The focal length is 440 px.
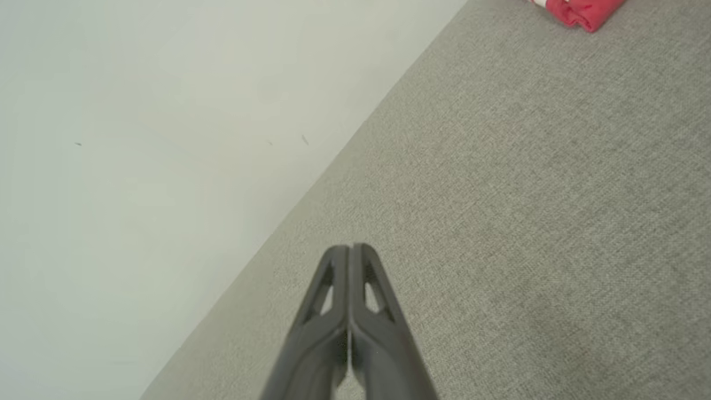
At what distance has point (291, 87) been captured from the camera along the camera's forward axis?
597 millimetres

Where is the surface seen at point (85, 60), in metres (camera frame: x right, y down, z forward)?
(-0.335, -0.172, 0.563)

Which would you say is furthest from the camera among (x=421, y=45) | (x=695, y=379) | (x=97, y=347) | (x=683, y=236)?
(x=97, y=347)

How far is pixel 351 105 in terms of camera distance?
614mm

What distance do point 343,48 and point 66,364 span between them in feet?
2.406

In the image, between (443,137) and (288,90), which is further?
(288,90)

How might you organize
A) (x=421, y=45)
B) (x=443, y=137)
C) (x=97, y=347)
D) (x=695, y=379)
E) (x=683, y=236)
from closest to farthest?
1. (x=695, y=379)
2. (x=683, y=236)
3. (x=443, y=137)
4. (x=421, y=45)
5. (x=97, y=347)

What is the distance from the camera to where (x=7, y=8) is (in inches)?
20.84

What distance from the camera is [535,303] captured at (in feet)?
0.587

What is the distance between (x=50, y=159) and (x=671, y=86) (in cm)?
69.8

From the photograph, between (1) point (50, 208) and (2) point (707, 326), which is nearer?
(2) point (707, 326)

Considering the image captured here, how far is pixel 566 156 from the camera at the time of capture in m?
0.214

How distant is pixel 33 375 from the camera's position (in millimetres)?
774

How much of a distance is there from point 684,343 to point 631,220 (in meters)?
0.053

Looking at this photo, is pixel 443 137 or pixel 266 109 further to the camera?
pixel 266 109

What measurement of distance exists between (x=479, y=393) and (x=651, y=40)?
188 millimetres

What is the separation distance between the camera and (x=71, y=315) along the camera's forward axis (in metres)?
0.725

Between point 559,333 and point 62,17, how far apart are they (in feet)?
2.065

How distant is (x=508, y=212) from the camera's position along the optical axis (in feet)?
0.726

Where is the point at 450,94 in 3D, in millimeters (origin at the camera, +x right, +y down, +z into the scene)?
(77, -85, 363)

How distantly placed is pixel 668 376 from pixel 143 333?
2.633ft

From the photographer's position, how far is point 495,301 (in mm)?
196

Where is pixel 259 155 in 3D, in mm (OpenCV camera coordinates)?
(-137, -62, 633)
